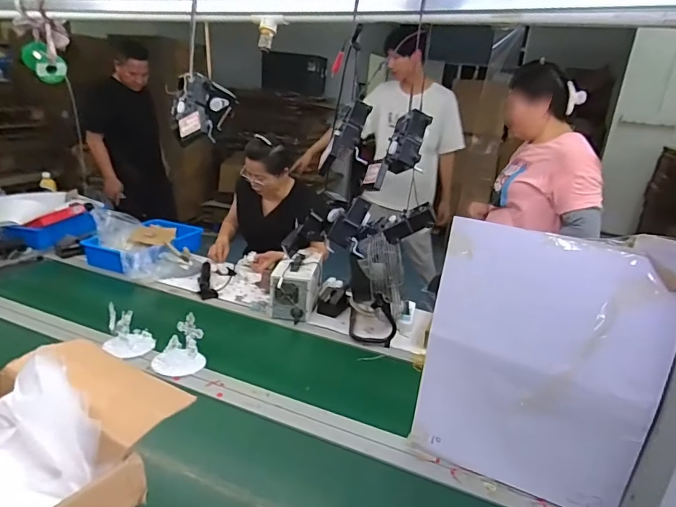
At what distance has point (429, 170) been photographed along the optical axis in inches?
101.74

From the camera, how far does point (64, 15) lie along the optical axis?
1062 millimetres

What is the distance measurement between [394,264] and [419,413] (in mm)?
562

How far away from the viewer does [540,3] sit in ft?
2.228

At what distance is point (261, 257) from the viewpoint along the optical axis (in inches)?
69.47

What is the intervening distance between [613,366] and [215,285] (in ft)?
4.134

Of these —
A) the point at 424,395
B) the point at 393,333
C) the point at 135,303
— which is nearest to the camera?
the point at 424,395

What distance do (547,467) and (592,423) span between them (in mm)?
134

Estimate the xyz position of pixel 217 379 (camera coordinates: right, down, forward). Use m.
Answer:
(-0.299, 0.311, 1.113)

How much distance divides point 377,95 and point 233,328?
166.0 cm

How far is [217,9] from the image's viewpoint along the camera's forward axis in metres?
0.896

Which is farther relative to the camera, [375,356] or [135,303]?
[135,303]

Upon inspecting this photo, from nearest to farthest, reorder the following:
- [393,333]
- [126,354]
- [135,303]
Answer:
[126,354]
[393,333]
[135,303]

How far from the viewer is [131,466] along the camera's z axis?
0.461 m

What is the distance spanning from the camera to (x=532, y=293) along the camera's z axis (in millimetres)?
782

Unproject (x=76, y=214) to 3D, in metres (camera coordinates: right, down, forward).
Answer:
(-1.106, -0.166, 1.904)

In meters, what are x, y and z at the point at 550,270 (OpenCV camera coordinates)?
(0.364, 0.029, 0.771)

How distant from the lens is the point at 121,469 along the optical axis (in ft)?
1.477

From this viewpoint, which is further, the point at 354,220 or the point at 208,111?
the point at 208,111

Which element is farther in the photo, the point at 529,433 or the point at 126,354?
the point at 126,354

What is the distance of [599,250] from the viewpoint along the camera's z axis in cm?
74.7

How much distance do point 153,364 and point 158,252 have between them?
2.198 feet

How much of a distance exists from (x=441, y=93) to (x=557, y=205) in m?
1.192
